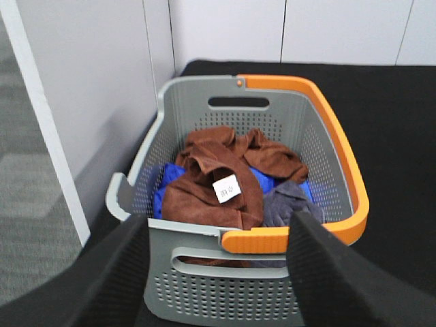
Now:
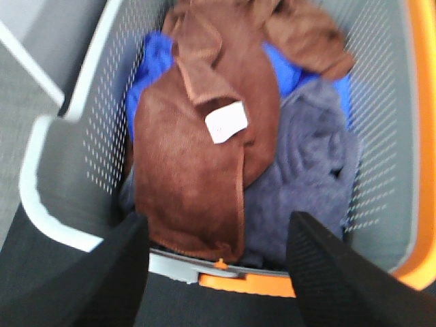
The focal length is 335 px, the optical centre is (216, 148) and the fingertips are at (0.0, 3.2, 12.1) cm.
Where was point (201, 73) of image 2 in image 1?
[208, 160]
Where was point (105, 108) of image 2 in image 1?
[142, 197]
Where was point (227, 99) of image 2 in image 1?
[226, 170]
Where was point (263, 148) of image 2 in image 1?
[254, 213]
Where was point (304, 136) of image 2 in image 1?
[282, 209]
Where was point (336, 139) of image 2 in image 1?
[305, 210]
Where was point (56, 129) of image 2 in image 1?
[124, 181]
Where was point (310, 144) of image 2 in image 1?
[287, 212]
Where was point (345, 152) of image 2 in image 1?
[313, 216]
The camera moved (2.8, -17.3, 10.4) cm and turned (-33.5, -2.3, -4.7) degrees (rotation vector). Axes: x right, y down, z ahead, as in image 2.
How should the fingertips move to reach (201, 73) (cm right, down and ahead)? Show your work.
Same point in image 1: (208, 160)
Lens distortion: small
With the camera's turn undone = (208, 160) rotated by (33.5, 2.3, 4.7) degrees = (230, -57)
Disparity in y = -57 - 73 = -130 px
Pixels from centre = -57 - 148 = -205 px
Depth = (focal length · move down - pixels from centre · move ahead) / disparity = (335 · (-17.3) - (-205) · 10.4) / (-130) = (-5795.5 - (-2132)) / (-130) = -3663.5 / (-130) = 28.2 cm
Right of the camera = (x - centre x) · depth / focal length = (201 - 216) · 28.2 / 335 = -1.3 cm
Down from the camera = (y - centre y) · depth / focal length = (73 - 148) · 28.2 / 335 = -6.3 cm
From the fingertips = (right, down, depth) - fingertips = (-1.3, -6.3, 28.2) - (0.0, 3.2, 12.1) = (-1.3, -9.5, 16.1) cm
Is that point where the fingertips would close? no
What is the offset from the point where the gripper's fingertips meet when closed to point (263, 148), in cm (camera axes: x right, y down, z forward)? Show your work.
Same point in image 1: (254, 213)
Lens distortion: small
With the camera's turn undone = (254, 213) rotated by (33.5, 2.3, 4.7) degrees = (274, 13)
Disparity in y = 13 - 148 = -135 px
Pixels from centre = 13 - 148 = -135 px
Depth = (focal length · move down - pixels from centre · move ahead) / disparity = (335 · (-17.3) - (-135) · 10.4) / (-135) = (-5795.5 - (-1404)) / (-135) = -4391.5 / (-135) = 32.5 cm
Right of the camera = (x - centre x) · depth / focal length = (263 - 216) · 32.5 / 335 = 4.6 cm
Down from the camera = (y - centre y) · depth / focal length = (148 - 148) · 32.5 / 335 = 0.0 cm
From the fingertips = (right, down, depth) - fingertips = (4.6, 0.0, 32.5) - (0.0, 3.2, 12.1) = (4.6, -3.2, 20.4) cm
Is that point where the fingertips would close? no
